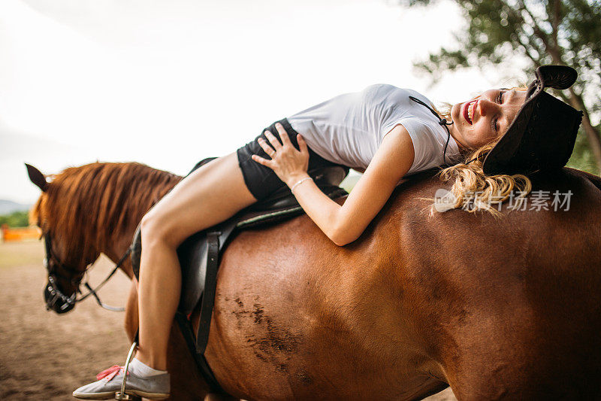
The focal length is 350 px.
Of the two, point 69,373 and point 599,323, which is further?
point 69,373

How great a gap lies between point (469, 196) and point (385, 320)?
503mm

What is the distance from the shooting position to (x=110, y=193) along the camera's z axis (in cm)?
226

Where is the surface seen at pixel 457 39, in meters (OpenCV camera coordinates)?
(4.32, -4.43, 9.55)

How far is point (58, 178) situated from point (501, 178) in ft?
8.60

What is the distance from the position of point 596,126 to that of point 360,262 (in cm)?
835

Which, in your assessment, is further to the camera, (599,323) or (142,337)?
(142,337)

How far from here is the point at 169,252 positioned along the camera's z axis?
1.67 metres

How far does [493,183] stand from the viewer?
1.12 meters

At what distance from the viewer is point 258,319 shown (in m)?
1.48

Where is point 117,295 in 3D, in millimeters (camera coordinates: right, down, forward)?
(-4503, 2330, 8531)

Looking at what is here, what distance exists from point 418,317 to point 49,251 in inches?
101

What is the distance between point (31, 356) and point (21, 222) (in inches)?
993

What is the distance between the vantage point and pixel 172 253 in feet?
5.53

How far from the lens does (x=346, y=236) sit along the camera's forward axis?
1.27 m

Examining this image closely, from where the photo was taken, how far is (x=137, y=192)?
7.42ft

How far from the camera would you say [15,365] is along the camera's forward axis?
4023 mm

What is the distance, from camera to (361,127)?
1.47m

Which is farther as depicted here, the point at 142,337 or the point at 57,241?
the point at 57,241

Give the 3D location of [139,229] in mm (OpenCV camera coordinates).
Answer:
(-826, 146, 1776)

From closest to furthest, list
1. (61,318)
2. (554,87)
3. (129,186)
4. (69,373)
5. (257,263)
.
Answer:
(554,87), (257,263), (129,186), (69,373), (61,318)

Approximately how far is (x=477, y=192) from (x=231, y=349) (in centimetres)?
123

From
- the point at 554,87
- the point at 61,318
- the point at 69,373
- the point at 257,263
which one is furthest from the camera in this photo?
the point at 61,318
